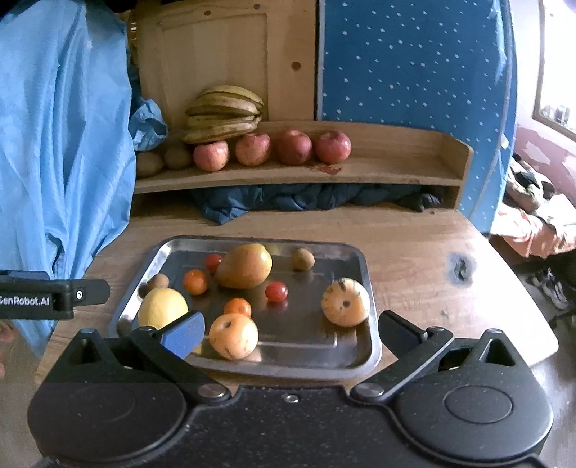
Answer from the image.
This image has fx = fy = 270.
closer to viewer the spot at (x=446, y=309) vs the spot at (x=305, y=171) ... the spot at (x=446, y=309)
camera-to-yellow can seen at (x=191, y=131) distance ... no yellow can in view
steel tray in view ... yes
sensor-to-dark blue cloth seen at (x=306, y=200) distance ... 48 centimeters
